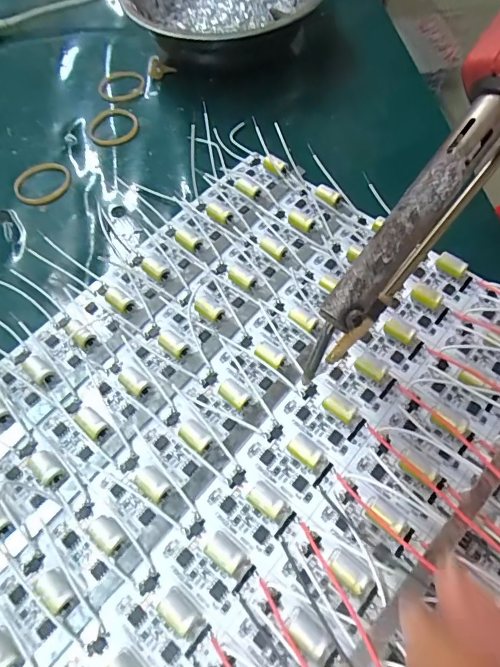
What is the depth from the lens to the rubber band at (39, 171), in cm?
24.8
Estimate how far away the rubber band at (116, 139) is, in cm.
27.0
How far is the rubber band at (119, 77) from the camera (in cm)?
29.3
